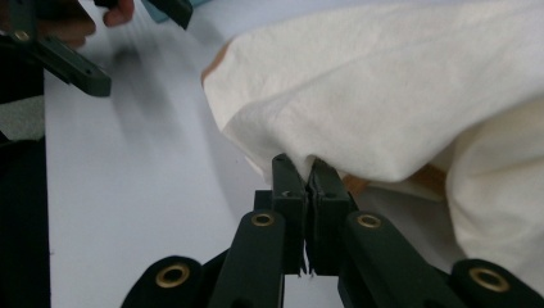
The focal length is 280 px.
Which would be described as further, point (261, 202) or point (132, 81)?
point (132, 81)

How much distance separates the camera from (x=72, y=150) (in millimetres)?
224

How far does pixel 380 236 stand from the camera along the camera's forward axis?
63mm

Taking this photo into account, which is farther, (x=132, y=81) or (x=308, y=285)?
(x=132, y=81)

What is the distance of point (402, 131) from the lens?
3.97 inches

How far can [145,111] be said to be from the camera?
234 millimetres

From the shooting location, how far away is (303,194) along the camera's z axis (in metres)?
0.079

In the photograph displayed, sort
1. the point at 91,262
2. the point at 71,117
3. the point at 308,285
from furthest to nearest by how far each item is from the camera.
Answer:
1. the point at 71,117
2. the point at 91,262
3. the point at 308,285

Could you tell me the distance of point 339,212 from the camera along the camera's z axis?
0.074 meters

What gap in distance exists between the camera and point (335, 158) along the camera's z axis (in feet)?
0.318

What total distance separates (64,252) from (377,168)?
0.633ft

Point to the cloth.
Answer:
(397,82)

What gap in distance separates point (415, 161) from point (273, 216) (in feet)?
0.217

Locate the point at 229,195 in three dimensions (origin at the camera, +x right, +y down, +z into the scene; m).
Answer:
(-0.027, 0.026, 0.176)

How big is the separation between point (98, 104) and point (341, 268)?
0.259 meters

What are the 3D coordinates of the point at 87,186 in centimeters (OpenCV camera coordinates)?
(-13.3, 2.4, 20.0)

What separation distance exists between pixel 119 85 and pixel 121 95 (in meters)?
0.015

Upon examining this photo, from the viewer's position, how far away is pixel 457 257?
0.133 m
